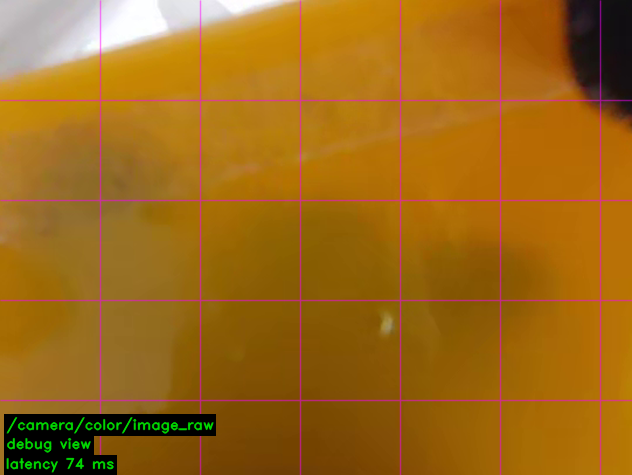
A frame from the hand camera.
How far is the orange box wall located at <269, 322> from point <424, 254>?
1.8 centimeters
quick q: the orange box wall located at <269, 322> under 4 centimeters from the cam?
no
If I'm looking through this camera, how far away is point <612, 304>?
7.1 centimeters
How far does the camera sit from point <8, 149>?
6.3 centimeters
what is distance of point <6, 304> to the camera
6.3 centimeters
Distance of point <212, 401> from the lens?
6.6 centimeters
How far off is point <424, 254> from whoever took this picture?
6.8 centimeters
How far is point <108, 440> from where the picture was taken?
6.4 centimeters
